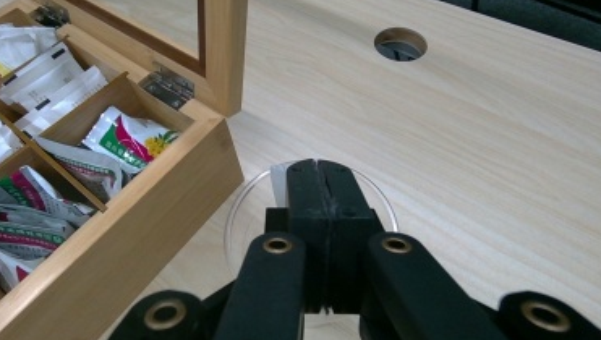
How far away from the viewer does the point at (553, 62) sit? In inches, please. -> 12.7
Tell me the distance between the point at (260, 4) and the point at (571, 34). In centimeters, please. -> 134.4
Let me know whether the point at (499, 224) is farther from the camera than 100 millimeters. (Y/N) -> Y
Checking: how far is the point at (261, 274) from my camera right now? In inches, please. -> 2.5
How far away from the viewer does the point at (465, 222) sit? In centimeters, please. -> 24.5
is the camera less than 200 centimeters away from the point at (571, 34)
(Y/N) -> Y
